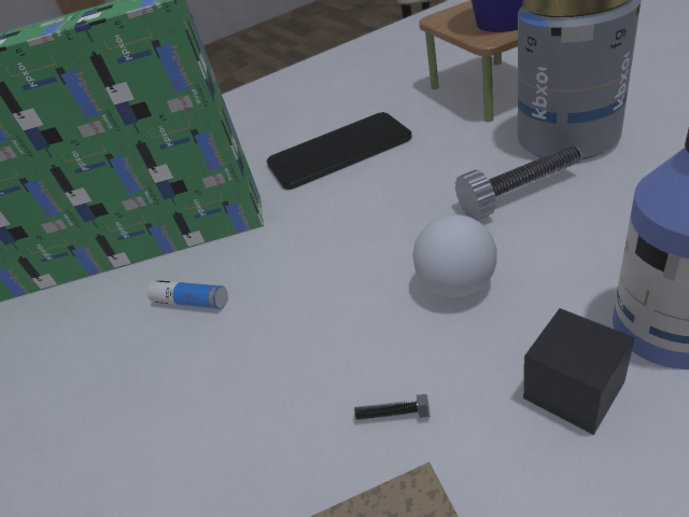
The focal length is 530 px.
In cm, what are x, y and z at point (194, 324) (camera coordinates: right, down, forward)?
(-11.6, 5.1, 40.8)

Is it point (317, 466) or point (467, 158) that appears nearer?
point (317, 466)

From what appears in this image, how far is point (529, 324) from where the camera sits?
34.1 centimetres

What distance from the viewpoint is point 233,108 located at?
715mm

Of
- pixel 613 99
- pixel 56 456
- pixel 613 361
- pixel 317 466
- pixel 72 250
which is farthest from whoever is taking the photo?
pixel 72 250

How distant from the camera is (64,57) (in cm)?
37.0

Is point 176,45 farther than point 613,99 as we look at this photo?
No

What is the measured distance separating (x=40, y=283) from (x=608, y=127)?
518mm

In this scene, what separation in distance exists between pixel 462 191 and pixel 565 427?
205mm

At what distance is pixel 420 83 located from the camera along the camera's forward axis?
25.57 inches

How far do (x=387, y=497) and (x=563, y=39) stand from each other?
1.129ft

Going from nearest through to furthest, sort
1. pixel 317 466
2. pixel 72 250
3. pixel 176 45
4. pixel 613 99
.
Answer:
pixel 317 466
pixel 176 45
pixel 613 99
pixel 72 250

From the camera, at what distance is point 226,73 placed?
269.7cm

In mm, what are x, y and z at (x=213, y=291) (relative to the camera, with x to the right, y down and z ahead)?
(-101, 25, 404)

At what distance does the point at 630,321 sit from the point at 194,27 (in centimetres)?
37.1

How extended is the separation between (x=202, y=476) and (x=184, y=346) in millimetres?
111

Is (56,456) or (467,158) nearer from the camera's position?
(56,456)

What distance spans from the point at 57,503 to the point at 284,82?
59.2cm

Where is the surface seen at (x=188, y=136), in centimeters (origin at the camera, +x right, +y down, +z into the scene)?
(-12.5, -9.8, 42.2)

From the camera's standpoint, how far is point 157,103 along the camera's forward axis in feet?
1.317

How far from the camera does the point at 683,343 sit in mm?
282

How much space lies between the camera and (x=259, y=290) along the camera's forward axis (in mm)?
422

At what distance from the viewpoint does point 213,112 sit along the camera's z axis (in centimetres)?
41.3
